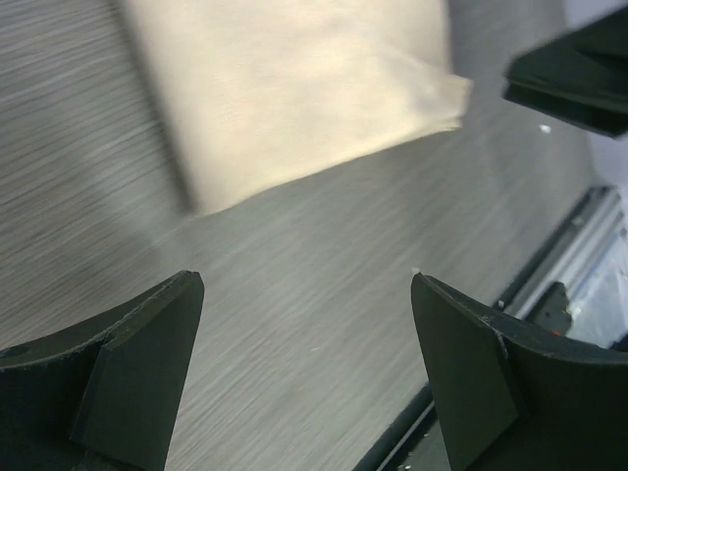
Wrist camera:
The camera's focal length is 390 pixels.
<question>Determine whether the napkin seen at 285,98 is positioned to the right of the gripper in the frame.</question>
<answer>No.</answer>
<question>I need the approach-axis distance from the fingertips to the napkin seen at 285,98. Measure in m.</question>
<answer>Estimated 0.129 m.</answer>
